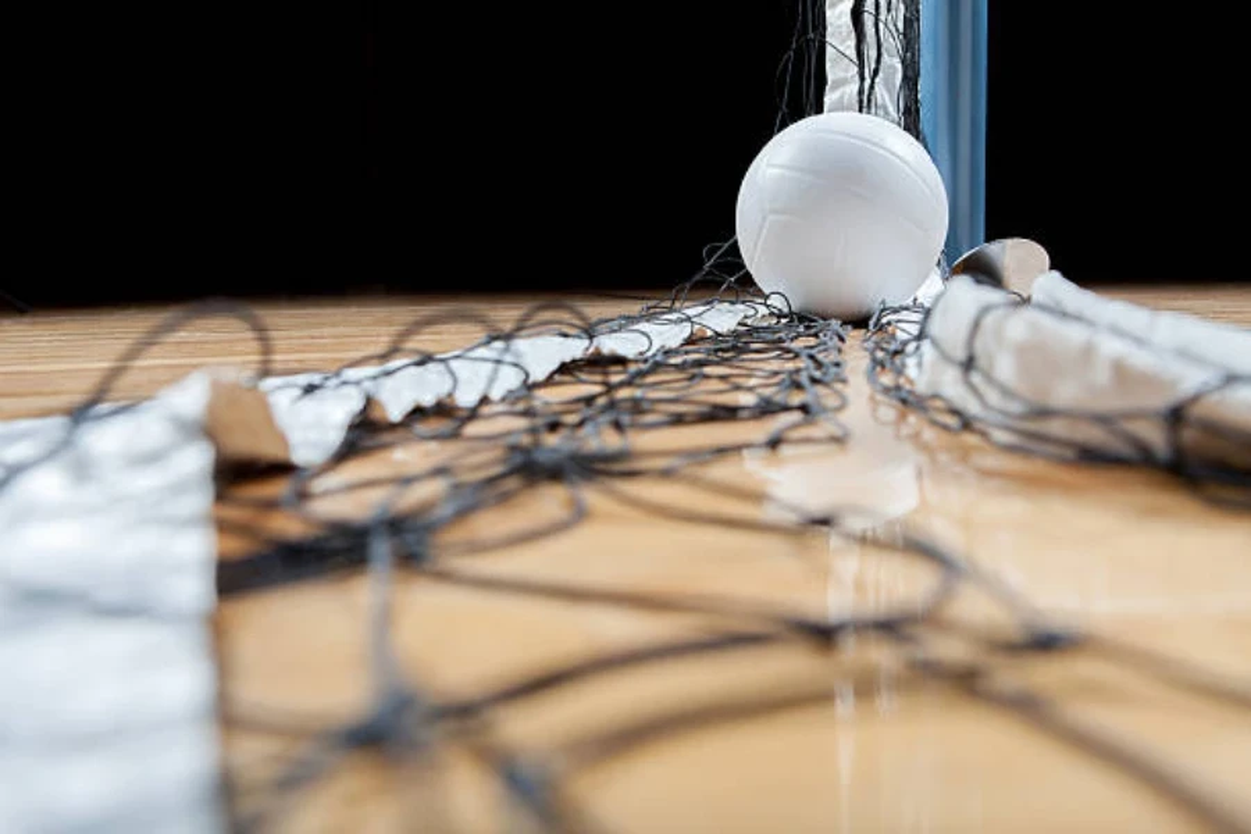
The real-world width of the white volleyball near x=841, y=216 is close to 0.21 meters.
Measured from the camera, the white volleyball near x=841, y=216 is 1.75 meters away.
